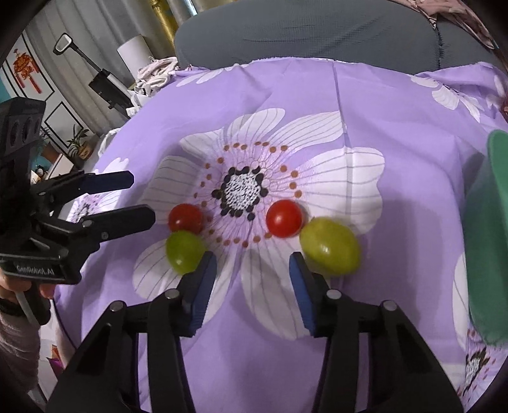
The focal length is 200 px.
Input: From this vantage point, how far off is the purple flowered cloth seen at column 376, row 149?
Output: 0.134 m.
Input: From this vantage point, how far off is the red tomato seen at column 284, row 217?
Output: 0.138 m.
Input: Looking at the red tomato seen at column 284, row 217, how wide is it?
Output: 0.028 m.
